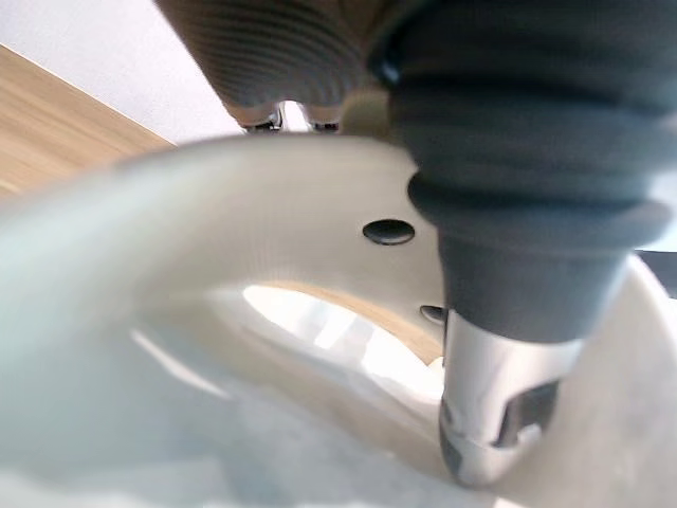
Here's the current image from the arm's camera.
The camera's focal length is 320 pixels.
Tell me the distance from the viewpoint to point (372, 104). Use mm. About 72 millimeters
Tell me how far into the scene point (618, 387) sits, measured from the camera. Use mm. About 116 millimeters
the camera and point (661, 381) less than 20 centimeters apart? Yes
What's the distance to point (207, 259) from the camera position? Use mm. About 124 millimeters
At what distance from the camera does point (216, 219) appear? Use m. About 0.104 meters
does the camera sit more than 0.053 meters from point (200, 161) Yes
